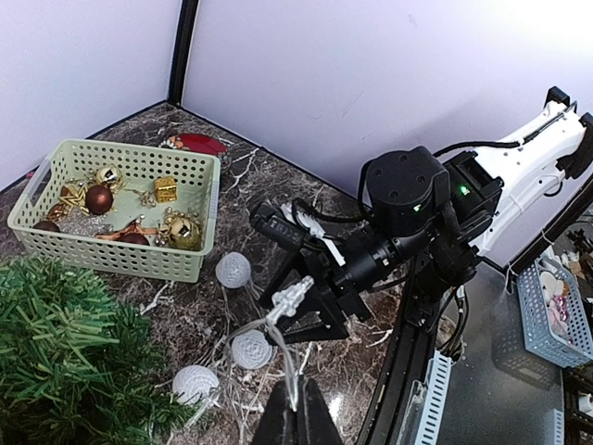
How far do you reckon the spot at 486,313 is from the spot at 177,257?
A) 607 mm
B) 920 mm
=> A)
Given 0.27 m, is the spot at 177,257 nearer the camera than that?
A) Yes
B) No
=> B)
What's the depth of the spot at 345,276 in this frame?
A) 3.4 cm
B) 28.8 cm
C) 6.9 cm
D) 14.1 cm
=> B)
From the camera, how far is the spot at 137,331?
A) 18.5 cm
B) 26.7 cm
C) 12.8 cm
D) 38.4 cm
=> A)
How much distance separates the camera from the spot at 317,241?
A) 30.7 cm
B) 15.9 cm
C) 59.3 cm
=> A)
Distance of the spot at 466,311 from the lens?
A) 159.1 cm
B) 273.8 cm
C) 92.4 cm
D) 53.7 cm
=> D)
